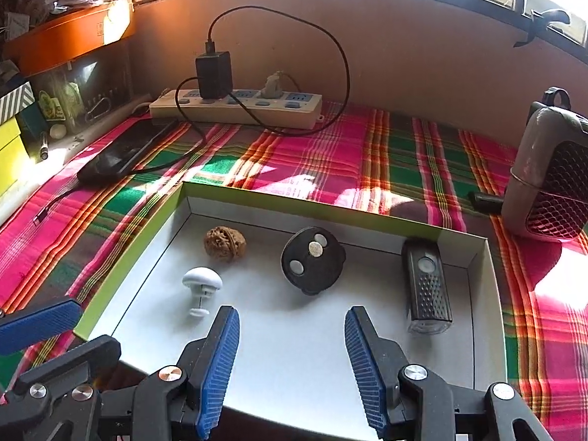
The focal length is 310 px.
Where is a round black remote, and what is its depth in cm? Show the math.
Location: (312, 260)
Endpoints: (291, 238), (335, 281)
Apparent size = √((335 - 291)² + (281 - 238)²) = 62 px
True size ≈ 4.1 cm
Depth = focal length × true size / apparent size = 310 × 4.1 / 62 = 20.5 cm
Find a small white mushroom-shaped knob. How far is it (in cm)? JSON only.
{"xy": [202, 283], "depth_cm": 18.1}
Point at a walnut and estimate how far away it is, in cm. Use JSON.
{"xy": [225, 242], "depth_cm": 20.2}
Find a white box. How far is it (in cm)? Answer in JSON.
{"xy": [485, 283], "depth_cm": 17.6}
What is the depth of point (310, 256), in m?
0.196
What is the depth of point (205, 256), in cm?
22.3
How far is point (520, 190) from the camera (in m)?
0.212
